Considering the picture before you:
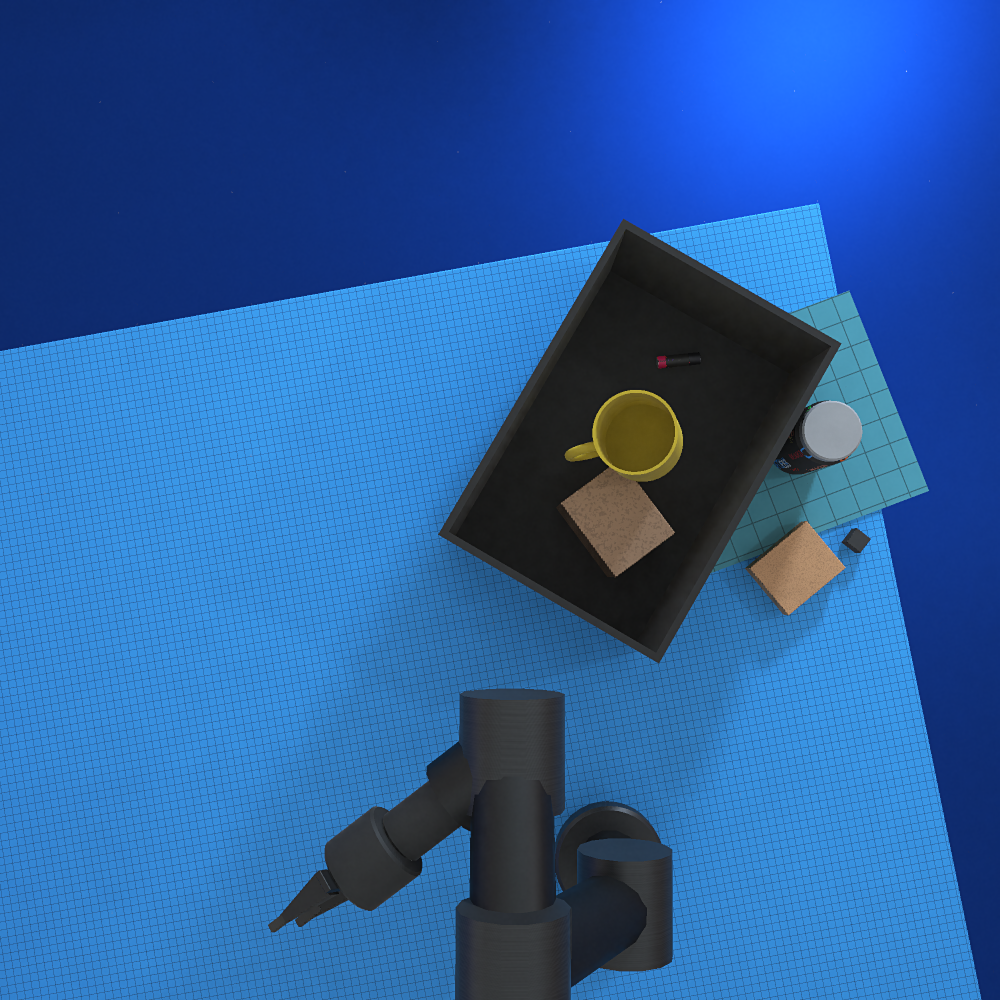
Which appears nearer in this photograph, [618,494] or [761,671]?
[618,494]

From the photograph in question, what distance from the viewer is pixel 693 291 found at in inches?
49.43

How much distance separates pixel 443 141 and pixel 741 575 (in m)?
1.04

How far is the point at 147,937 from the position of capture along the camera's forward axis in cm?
131.0

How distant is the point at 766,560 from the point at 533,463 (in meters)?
0.29

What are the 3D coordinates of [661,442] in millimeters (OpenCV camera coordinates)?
(173, -62, 1225)

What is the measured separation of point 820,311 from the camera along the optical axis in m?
1.35

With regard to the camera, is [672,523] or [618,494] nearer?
[618,494]

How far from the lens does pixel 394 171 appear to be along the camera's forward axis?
1990 millimetres

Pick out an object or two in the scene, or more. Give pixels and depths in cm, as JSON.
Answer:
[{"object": "jar", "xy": [820, 438], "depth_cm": 119.1}]

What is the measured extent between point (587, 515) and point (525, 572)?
0.13 meters

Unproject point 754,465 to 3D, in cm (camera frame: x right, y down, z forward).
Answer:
(27.2, -3.7, 122.2)

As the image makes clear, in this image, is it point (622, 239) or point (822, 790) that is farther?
point (822, 790)

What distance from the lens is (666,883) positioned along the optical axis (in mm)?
1104

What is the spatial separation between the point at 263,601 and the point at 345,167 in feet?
3.15

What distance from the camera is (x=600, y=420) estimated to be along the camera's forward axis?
117.6cm

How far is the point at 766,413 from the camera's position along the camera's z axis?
1.34 m

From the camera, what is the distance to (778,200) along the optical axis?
1988 millimetres
